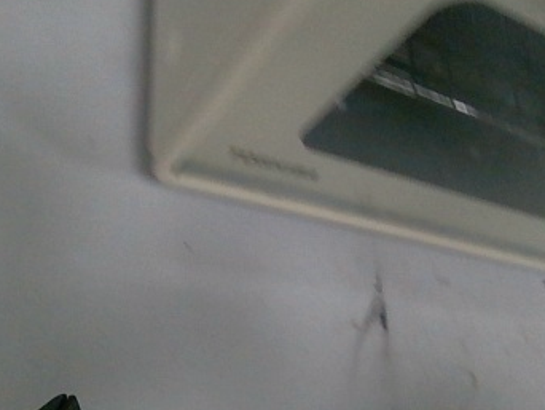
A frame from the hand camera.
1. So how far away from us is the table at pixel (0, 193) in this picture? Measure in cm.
25
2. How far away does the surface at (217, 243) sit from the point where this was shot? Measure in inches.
11
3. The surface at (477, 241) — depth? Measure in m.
0.32
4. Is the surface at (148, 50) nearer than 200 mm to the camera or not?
No.
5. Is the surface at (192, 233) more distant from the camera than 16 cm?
Yes.
